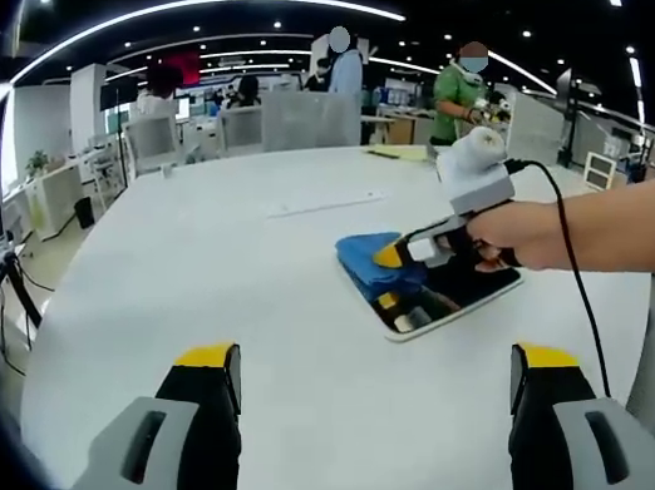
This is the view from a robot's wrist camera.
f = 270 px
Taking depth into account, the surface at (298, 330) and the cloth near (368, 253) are 13.6 cm apart.
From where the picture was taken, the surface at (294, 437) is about 16.4 cm away.
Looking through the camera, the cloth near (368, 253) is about 34.0 cm away.
